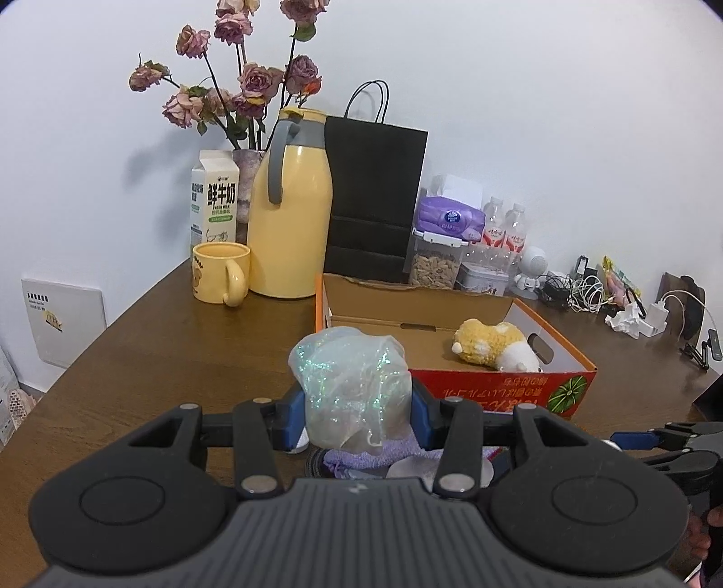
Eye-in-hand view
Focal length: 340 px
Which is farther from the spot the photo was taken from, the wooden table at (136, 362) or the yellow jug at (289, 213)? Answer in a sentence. The more distant is the yellow jug.
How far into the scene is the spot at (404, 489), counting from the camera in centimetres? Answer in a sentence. It's 5.8 cm away.
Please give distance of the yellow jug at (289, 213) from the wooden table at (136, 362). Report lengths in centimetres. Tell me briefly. Around 30.8 cm.
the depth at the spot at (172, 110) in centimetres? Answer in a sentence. The depth is 42.2 cm.
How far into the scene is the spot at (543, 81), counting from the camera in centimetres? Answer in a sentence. It's about 63.7 cm away.
